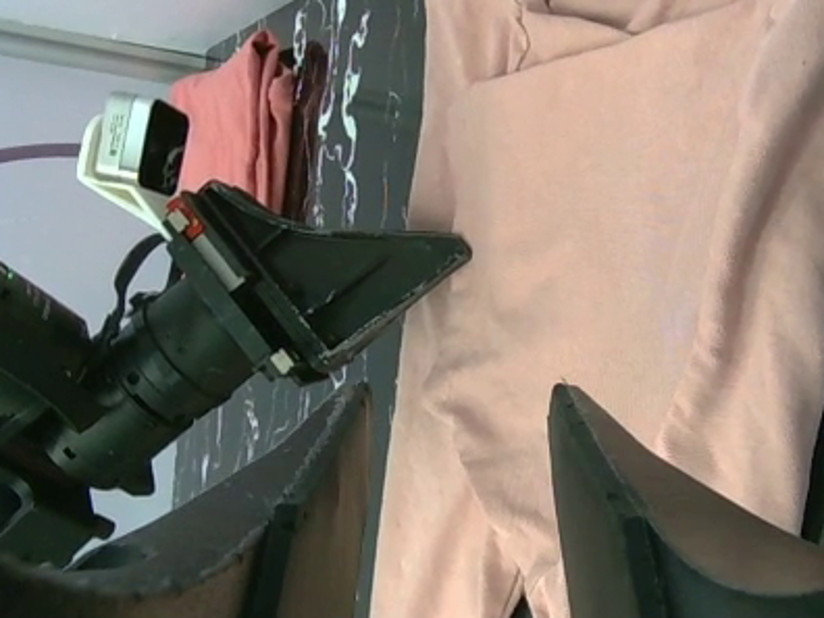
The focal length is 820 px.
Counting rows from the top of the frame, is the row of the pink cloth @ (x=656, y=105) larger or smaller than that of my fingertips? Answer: The row number is smaller for the pink cloth @ (x=656, y=105).
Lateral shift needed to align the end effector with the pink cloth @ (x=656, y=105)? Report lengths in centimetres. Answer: Looks like 6.7 centimetres right.
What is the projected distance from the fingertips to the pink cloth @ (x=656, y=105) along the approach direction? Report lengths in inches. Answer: Close to 5.8 inches.
